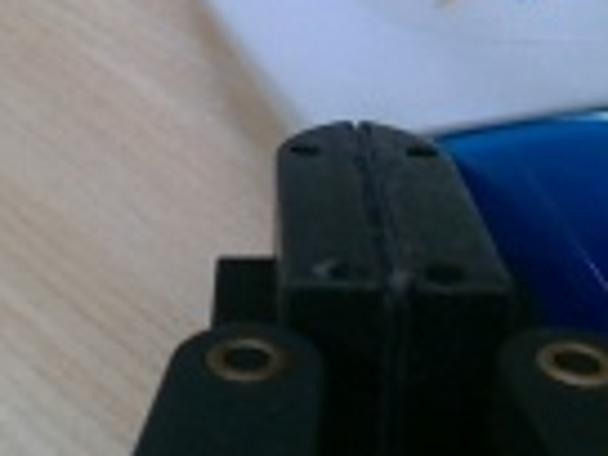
depth from camera for the spot at (122,78)
[meters] Roughly is fine. -> It's 0.15m away.
Estimate how far the spot at (122,78) lies from the spot at (24,167) in the physical scene. [meters] Roughly is fine. -> The distance is about 0.02m.
What's the camera depth reading for the spot at (315,377) in meters? Roughly is fine. -> It's about 0.07m away.
Next, the distance between the spot at (355,42) and the spot at (91,449). [meters] Roughly is fine. -> Estimated: 0.06m.
What's the z-distance of the spot at (24,167) from the camera in meters? Roughly is fine. -> 0.14m from the camera.
Camera-to-spot at (315,15) range in meters? Roughly is fine. -> I'd say 0.12m.
farther from camera: the spot at (538,359) or the spot at (355,42)? -> The spot at (355,42), by depth.
